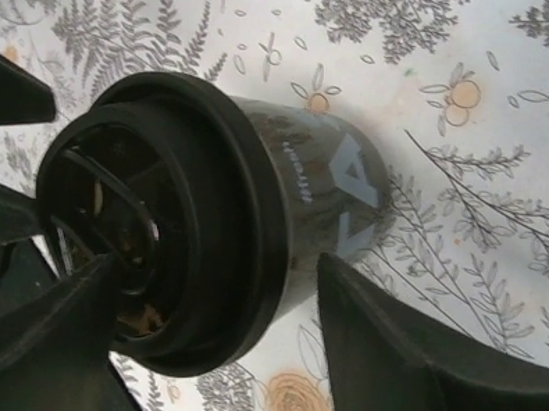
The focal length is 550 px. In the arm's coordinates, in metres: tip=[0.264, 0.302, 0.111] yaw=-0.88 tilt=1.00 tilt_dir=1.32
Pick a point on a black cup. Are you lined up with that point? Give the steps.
Black cup: pixel (217, 196)
Spot straight below the gripper: (217, 266)
Error right in the picture ≈ 0.009 m
Error up in the picture ≈ 0.020 m
Picture right, in the arm's axes = (cos(yaw), sin(yaw)) = (cos(-0.88), sin(-0.88)) = (0.637, -0.771)
Picture up, in the arm's axes = (-sin(yaw), cos(yaw)) = (0.771, 0.637)
Move = error right × picture right + error up × picture up = 0.009 × (0.637, -0.771) + 0.020 × (0.771, 0.637) = (0.021, 0.006) m
Target = tip + move = (0.264, 0.302) + (0.021, 0.006) = (0.285, 0.308) m
Distance to move = √(0.021² + 0.006²) = 0.022 m
Lined up (within 0.02 m)? 0.022 ≥ 0.02, so no
